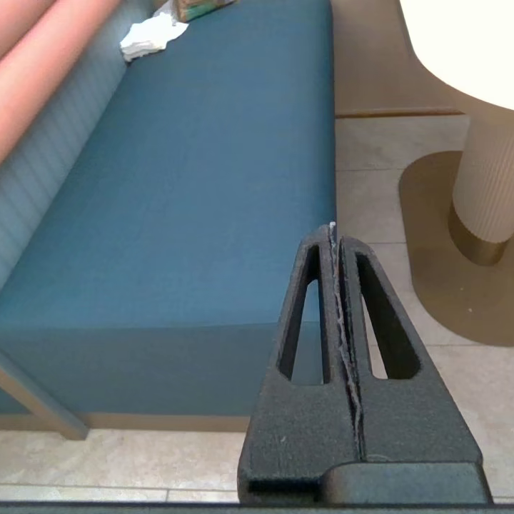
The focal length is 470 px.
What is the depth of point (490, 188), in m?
1.019
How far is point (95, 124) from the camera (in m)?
0.959
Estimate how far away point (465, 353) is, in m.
1.021
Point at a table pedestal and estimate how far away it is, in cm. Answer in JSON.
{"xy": [490, 275], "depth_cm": 114.1}
